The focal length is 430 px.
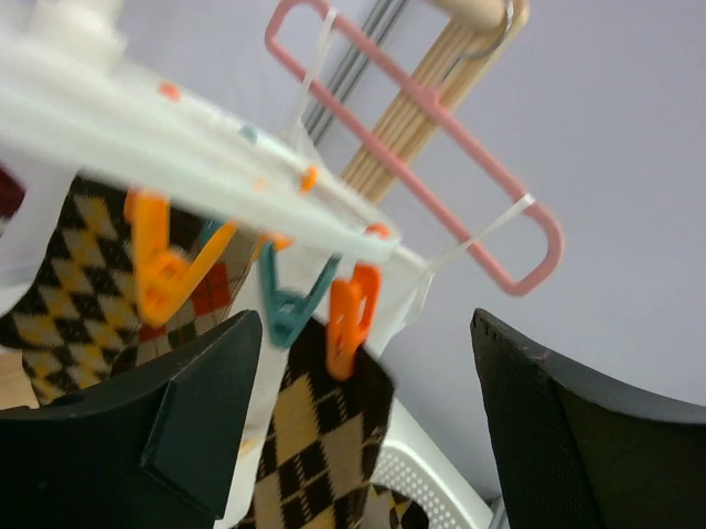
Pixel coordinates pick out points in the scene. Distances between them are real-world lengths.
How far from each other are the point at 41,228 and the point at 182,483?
23.91 inches

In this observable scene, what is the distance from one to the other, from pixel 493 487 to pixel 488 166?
0.688 metres

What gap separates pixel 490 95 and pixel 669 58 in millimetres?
219

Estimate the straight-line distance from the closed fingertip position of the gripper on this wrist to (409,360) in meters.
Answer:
0.709

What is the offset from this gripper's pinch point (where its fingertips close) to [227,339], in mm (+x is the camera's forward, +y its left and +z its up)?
(-33, 36, -1)

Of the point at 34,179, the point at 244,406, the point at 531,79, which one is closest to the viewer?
the point at 244,406

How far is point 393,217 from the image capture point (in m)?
0.780

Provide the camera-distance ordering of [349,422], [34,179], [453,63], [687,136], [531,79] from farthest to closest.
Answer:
[531,79]
[687,136]
[34,179]
[453,63]
[349,422]

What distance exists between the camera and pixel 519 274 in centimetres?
67.6

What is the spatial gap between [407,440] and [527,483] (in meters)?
0.709

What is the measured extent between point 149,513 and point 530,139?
66.2 cm

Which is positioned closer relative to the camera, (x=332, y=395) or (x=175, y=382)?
(x=175, y=382)

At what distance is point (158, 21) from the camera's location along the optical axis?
454 mm

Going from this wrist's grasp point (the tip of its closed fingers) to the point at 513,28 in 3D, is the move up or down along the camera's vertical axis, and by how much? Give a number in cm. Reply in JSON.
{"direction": "up", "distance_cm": 19.5}

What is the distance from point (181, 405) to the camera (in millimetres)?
88

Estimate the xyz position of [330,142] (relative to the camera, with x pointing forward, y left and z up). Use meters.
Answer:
(0.810, 0.053, 0.230)

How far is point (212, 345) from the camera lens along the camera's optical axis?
0.108 metres

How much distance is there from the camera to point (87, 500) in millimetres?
63

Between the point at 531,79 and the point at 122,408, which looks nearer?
the point at 122,408

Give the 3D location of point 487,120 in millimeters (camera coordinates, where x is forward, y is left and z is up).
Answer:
(650, -194, 219)

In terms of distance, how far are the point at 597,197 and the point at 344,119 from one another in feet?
1.326

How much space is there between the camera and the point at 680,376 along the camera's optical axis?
1.964ft

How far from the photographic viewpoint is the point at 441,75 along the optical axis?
350 millimetres

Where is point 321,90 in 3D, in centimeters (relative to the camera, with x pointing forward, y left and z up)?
(40.4, 3.5, 16.4)

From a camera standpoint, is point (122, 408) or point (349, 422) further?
point (349, 422)

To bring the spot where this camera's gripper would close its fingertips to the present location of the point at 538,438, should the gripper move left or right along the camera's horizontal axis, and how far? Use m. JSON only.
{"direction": "right", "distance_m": 0.037}

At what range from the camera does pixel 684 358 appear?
592 mm
